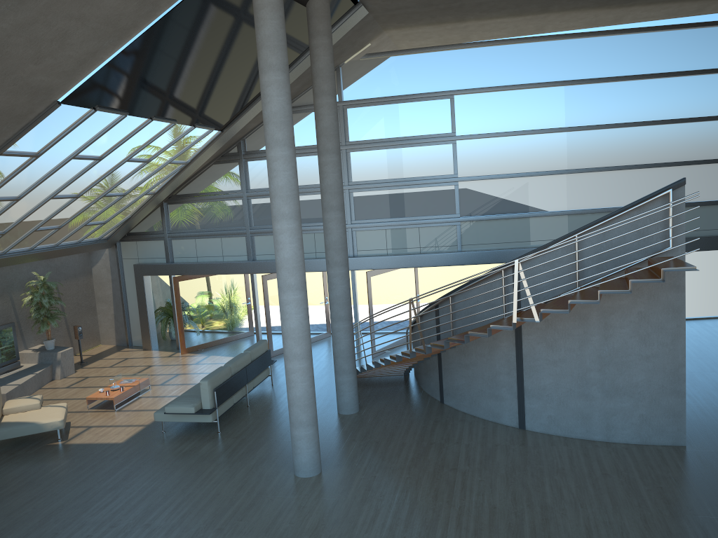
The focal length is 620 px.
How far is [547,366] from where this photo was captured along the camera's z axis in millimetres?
9056

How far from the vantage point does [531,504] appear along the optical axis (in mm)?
7272

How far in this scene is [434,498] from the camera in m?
7.56

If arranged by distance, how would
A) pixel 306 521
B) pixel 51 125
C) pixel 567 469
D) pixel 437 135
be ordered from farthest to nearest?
pixel 437 135 > pixel 51 125 > pixel 567 469 > pixel 306 521

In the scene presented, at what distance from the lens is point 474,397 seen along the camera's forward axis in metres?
10.1

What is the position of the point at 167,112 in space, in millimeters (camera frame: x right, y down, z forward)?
(-3300, -2696, 10699)

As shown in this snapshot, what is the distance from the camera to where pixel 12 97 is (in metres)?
7.71

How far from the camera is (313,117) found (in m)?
14.1

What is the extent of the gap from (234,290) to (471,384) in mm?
8510

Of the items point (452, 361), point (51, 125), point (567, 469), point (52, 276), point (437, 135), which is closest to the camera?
point (567, 469)

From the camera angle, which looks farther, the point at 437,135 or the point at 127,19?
the point at 437,135

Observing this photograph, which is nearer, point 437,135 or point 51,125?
point 51,125

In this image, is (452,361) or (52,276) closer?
(452,361)

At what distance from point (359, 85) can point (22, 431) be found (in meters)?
9.40

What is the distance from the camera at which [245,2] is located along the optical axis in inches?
343

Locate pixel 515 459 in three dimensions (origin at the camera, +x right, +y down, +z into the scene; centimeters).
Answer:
(212, 260, 845)

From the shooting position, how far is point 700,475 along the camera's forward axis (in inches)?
302

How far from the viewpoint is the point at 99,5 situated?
7.02 metres

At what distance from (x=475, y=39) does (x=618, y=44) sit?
326cm

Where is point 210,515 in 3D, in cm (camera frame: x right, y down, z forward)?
(-179, 299, 752)

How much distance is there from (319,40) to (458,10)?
3.75m

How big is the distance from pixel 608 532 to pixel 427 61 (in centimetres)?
1008

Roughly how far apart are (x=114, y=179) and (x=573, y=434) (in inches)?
376
